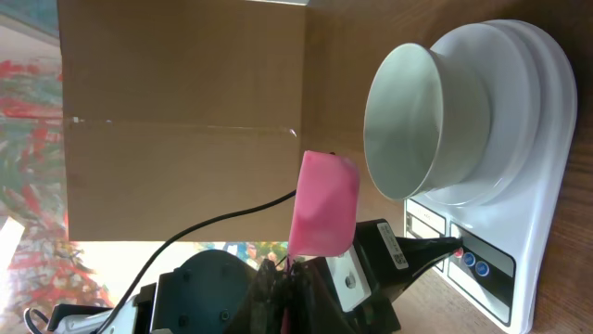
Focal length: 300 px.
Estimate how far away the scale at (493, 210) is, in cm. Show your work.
Physical size ≈ 21.5 cm
Edges: (467, 298), (514, 21)
Size in the image = √((514 − 467)² + (298 − 21)²) = 281 px
Depth = focal length × physical size / size in the image = 300 × 21.5 / 281 = 23.0 cm
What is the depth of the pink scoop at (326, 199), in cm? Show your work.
Physical size ≈ 3.6 cm
Edges: (318, 256), (334, 155)
Size in the image = √((334 − 318)² + (256 − 155)²) = 102 px
Depth = focal length × physical size / size in the image = 300 × 3.6 / 102 = 10.6 cm
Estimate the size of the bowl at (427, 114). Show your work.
Physical size ≈ 9.3 cm
Edges: (426, 49), (426, 190)
Size in the image = 190 − 49 = 141 px
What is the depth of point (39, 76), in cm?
219.2
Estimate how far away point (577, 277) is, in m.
0.18
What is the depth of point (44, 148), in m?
2.27
